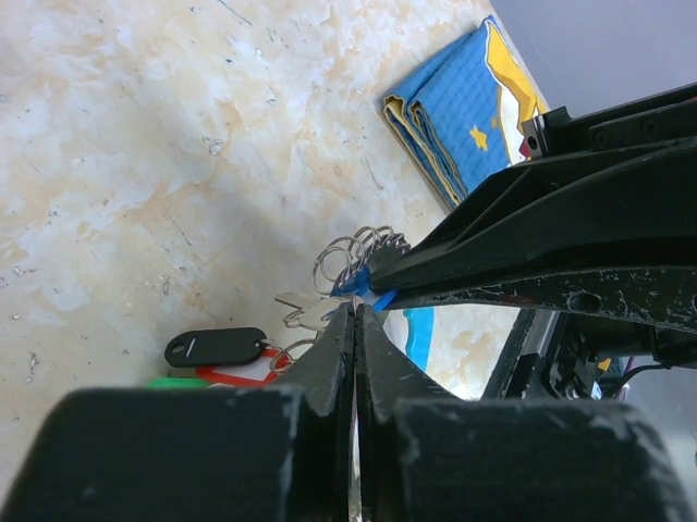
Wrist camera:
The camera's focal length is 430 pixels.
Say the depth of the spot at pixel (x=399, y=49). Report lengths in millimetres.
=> Approximately 377 millimetres.
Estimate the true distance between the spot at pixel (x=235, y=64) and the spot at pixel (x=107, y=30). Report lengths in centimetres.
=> Approximately 7.1 centimetres.
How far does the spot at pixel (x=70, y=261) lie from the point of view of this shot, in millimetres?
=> Approximately 187 millimetres.
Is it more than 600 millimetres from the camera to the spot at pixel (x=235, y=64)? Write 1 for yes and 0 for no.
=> 0
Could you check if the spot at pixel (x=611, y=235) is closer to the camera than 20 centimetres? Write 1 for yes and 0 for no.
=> 1
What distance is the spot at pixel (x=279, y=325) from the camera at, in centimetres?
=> Approximately 24.3 centimetres.
